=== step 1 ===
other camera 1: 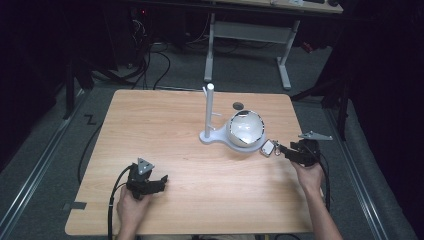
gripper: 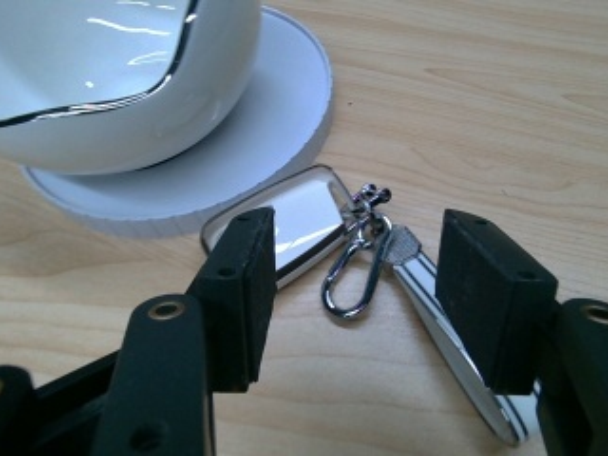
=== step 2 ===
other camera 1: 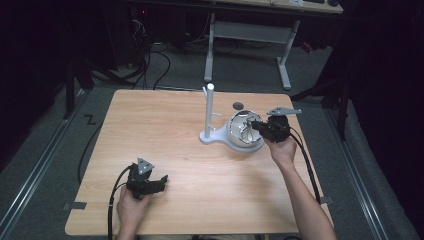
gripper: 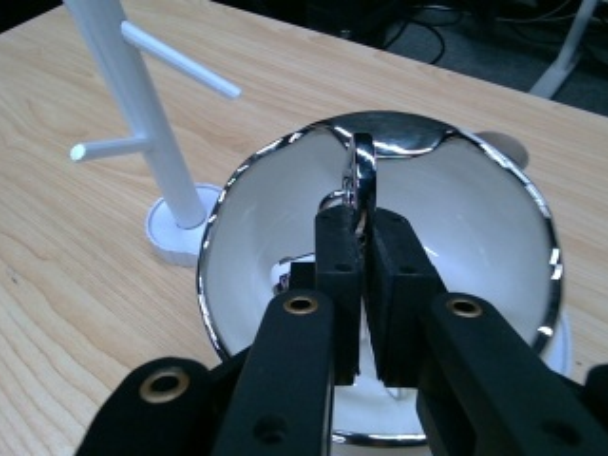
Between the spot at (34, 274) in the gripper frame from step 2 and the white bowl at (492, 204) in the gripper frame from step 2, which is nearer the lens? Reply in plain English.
Should be the white bowl at (492, 204) in the gripper frame from step 2.

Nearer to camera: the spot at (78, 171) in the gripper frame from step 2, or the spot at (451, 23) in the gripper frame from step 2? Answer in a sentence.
That would be the spot at (78, 171) in the gripper frame from step 2.

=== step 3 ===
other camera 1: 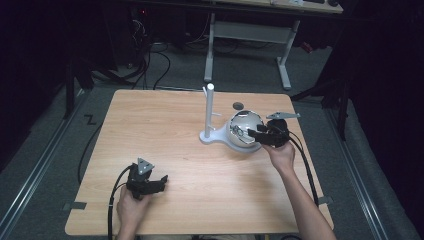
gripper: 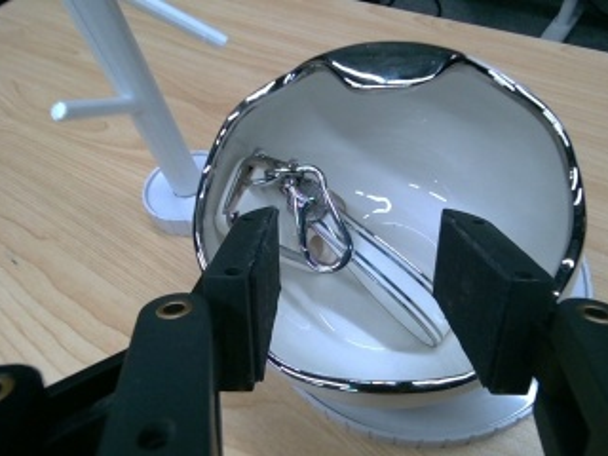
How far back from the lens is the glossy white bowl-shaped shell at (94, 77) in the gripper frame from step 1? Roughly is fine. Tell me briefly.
Estimated at 216 mm.

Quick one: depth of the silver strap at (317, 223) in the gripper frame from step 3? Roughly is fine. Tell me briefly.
Around 174 mm.

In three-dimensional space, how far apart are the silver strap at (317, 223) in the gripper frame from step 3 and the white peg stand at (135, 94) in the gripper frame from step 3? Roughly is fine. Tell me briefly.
108 mm

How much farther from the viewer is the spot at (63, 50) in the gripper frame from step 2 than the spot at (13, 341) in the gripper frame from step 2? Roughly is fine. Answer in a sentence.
It's 210 mm farther away.

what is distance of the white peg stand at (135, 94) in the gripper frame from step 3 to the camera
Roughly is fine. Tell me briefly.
198 mm, roughly.

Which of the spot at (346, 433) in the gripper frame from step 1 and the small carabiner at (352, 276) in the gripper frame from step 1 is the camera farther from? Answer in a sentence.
The small carabiner at (352, 276) in the gripper frame from step 1 is more distant.

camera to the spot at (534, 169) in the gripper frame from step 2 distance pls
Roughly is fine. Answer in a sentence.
It's 283 mm away.

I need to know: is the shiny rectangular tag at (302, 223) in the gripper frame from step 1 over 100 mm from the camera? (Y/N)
Y.

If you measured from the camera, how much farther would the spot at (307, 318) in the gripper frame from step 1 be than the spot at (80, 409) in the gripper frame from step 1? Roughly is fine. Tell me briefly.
100 mm, approximately.

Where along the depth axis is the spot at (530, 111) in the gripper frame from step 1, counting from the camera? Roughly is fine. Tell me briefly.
211 mm.

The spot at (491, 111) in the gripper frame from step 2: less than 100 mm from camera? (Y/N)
N.

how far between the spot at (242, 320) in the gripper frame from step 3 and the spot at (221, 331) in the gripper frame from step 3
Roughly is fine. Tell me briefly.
roughly 5 mm

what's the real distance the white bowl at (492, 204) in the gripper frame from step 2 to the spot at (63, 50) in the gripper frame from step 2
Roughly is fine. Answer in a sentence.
I'd say 484 mm.

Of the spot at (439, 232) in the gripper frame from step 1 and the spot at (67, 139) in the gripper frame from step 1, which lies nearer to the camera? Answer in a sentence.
That would be the spot at (67, 139) in the gripper frame from step 1.

